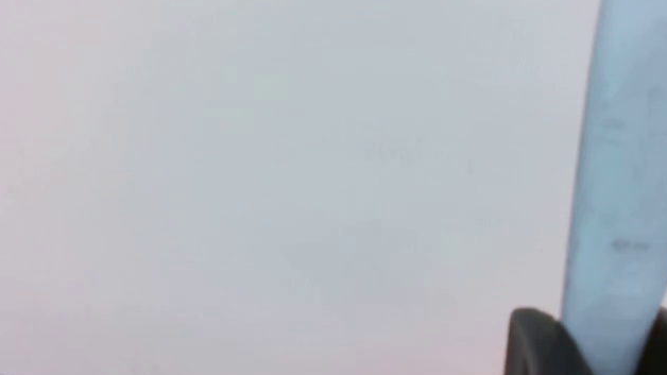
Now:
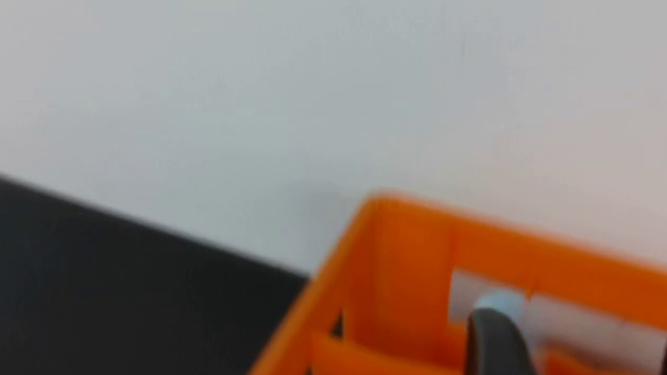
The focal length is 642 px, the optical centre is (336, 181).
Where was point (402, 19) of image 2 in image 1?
[341, 251]
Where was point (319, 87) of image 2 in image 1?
[273, 298]
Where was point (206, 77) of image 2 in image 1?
[179, 285]
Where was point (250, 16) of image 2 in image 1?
[221, 240]
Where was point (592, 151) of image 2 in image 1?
[489, 362]
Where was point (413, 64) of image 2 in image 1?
[349, 285]
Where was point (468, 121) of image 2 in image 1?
[393, 333]
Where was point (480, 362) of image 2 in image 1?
on the gripper
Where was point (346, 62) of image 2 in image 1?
[297, 280]
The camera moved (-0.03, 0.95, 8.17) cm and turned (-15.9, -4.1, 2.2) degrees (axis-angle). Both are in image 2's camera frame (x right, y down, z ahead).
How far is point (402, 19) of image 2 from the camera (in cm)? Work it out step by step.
Match in image 1: (341, 251)
Lens distortion: small
With the camera's turn undone = (341, 251) rotated by (15.9, 4.1, -2.2) degrees = (387, 70)
Parallax in y = 70 - 19 = 51 px
Pixels from centre = 70 - 181 = -111 px
Depth = (focal length * move down - pixels from centre * move ahead) / parallax = (642 * 0.95 - (-111) * 8.17) / 51 = (609.9 - (-906.87)) / 51 = 1516.77 / 51 = 29.7 cm
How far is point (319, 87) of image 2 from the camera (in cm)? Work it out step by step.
Match in image 1: (273, 298)
Lens distortion: small
With the camera's turn undone = (273, 298) rotated by (15.9, 4.1, -2.2) degrees = (321, 120)
Parallax in y = 120 - 87 = 33 px
Pixels from centre = 120 - 181 = -61 px
Depth = (focal length * move down - pixels from centre * move ahead) / parallax = (642 * 0.95 - (-61) * 8.17) / 33 = (609.9 - (-498.37)) / 33 = 1108.27 / 33 = 33.6 cm
